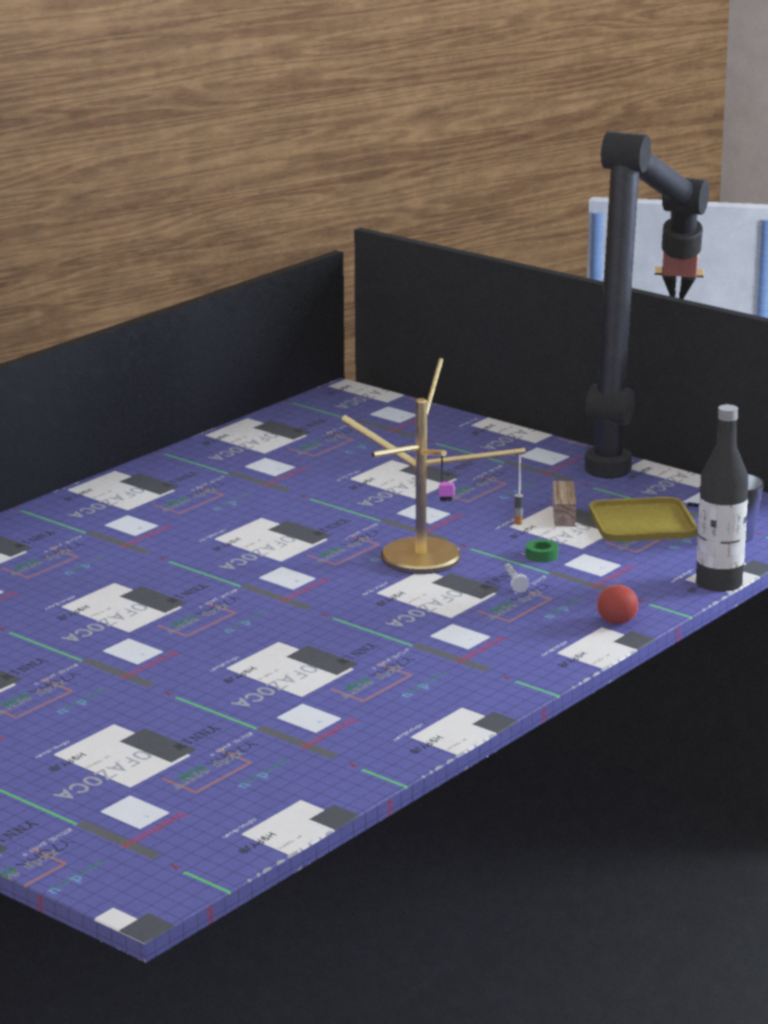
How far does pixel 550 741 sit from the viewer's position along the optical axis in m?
4.998

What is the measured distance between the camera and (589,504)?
4.321m

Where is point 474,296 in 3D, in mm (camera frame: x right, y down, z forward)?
(174, -415, 4787)

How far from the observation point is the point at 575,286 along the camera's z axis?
15.172 ft

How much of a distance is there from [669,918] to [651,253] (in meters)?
1.806

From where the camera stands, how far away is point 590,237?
5.637 metres

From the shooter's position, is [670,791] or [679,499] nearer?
[679,499]

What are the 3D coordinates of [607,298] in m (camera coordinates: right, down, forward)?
(0.394, -0.376, 4.380)

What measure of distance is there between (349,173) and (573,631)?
2.991 m

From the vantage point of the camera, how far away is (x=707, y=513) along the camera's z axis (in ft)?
13.015

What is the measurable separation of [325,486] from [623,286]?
2.083 ft

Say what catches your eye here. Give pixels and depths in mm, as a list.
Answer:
- bolt (517,579): 3996 mm
- block (564,504): 4245 mm

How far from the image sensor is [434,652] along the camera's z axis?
3800mm

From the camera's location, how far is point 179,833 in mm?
3288

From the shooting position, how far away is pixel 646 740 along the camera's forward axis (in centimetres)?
484.3

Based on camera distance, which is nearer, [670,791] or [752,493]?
[752,493]

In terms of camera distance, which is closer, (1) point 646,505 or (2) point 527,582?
(2) point 527,582

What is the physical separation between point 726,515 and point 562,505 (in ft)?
1.237
